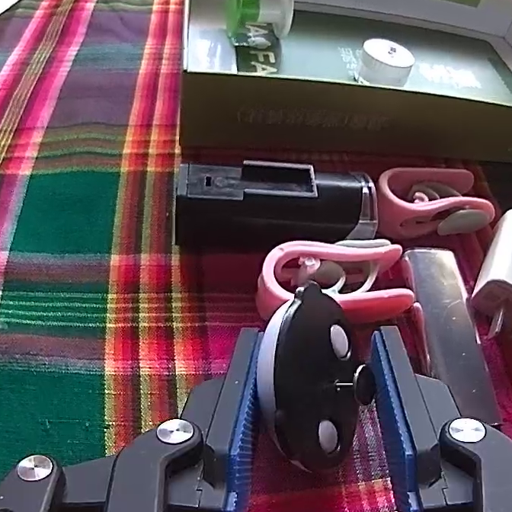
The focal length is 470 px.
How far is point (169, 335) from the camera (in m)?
0.131
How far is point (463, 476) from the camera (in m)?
0.069
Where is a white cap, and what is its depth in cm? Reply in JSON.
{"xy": [385, 61], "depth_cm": 21.9}
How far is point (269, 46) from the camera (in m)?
0.238
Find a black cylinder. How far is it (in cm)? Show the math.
Location: (271, 206)
Edge pixels: (174, 205), (375, 205)
Apparent size = 375 - 174 = 201 px
Real size ≈ 6.5 cm
Distance from the camera = focal length × real size / apparent size = 470 × 6.5 / 201 = 15.2 cm
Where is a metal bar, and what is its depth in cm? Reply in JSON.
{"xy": [446, 320], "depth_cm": 14.6}
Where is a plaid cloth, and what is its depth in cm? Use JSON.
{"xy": [12, 236], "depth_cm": 13.7}
